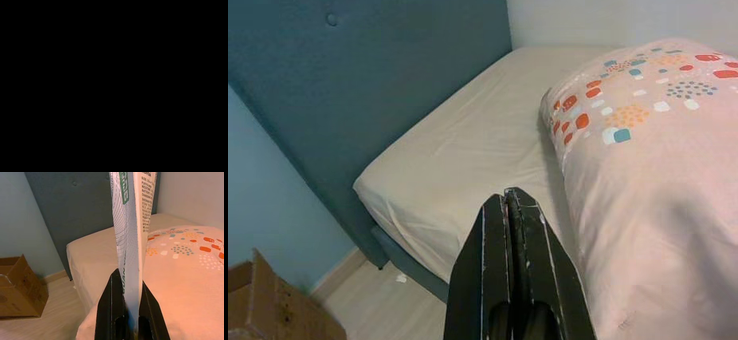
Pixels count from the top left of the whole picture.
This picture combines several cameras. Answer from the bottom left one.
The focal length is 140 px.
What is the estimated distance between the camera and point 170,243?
472 mm

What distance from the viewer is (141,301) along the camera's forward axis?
71 mm

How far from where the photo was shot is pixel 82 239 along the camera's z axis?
0.992 metres

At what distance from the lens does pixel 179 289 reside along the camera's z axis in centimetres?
32.9

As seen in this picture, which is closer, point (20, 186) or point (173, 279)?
point (173, 279)

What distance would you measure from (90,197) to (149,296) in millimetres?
938

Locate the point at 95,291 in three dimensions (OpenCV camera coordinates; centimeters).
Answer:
(-6.7, 15.2, 58.0)

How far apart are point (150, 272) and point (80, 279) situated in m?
0.396

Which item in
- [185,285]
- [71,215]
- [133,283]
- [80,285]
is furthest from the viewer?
[71,215]

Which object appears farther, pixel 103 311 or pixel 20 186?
pixel 20 186

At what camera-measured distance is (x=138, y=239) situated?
0.060 m

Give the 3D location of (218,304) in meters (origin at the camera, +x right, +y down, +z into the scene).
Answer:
(0.216, 0.102, 0.292)

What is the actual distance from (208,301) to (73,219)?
847 mm

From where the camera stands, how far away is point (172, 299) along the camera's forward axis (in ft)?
1.040

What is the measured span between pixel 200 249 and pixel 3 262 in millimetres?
1032

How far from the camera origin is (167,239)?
50.9cm

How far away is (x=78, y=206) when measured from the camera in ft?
2.972
